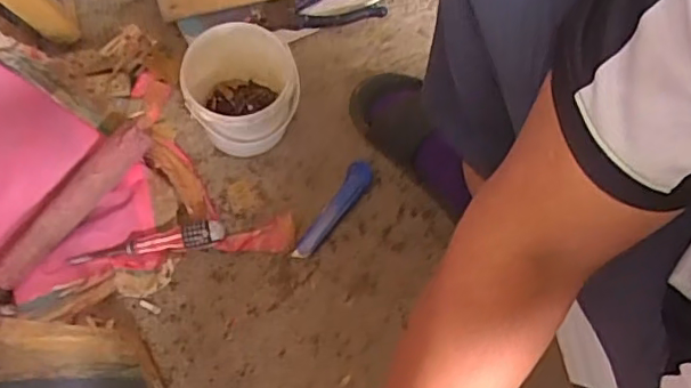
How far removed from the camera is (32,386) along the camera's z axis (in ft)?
1.54

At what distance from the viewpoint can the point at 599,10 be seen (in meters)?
0.33

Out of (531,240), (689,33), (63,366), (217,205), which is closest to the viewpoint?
(689,33)

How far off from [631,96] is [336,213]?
0.50m

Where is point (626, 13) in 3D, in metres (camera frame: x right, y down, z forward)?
(0.130, -0.084, 0.306)

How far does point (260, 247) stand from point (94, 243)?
7.42 inches

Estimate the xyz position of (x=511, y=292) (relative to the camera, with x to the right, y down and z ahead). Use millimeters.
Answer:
(101, 60, 402)

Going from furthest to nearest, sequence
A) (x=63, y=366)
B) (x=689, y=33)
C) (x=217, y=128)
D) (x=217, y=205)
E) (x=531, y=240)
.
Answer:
(x=217, y=205) > (x=217, y=128) > (x=63, y=366) > (x=531, y=240) > (x=689, y=33)

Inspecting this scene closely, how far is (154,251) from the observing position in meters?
0.74

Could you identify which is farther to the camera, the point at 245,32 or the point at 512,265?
the point at 245,32

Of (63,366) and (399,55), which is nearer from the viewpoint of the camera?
(63,366)

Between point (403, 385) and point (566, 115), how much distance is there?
204 millimetres

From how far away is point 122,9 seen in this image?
0.87 meters

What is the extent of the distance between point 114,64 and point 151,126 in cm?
8.9

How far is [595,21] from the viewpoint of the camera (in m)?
0.33

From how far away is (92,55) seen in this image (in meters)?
0.80

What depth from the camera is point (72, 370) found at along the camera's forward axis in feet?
1.77

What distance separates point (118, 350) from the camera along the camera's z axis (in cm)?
64.0

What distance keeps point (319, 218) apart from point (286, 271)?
2.86 inches

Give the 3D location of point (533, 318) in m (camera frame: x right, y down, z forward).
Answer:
(0.118, 0.078, 0.413)

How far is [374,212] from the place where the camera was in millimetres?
797

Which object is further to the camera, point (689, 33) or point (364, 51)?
point (364, 51)

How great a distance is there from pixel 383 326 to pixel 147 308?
0.27 metres
